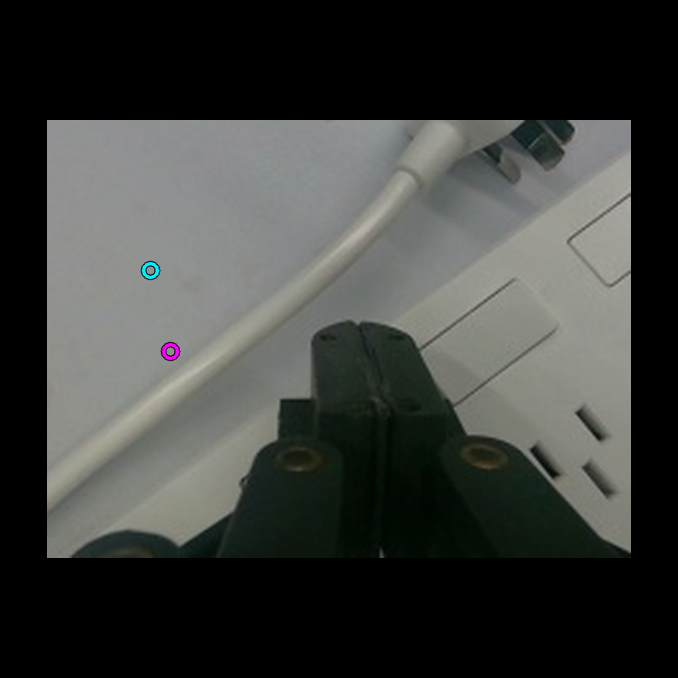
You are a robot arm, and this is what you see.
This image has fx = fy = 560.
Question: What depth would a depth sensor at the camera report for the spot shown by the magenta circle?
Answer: 14.2 cm.

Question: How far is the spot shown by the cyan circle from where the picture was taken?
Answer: 14.8 cm.

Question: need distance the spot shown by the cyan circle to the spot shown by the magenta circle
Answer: 2.4 cm.

